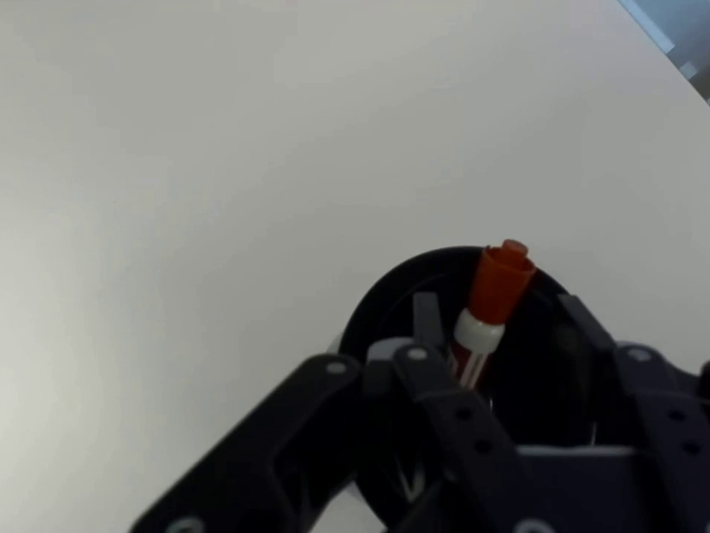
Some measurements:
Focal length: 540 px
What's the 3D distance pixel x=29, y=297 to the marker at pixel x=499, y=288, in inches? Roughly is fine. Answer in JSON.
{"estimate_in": 8}
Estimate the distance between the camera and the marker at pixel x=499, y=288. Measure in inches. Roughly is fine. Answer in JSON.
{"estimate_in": 7}
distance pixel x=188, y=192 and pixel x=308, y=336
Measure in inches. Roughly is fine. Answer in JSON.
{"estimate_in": 4}
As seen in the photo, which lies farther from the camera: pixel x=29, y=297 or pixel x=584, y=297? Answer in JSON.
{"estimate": "pixel x=584, y=297"}
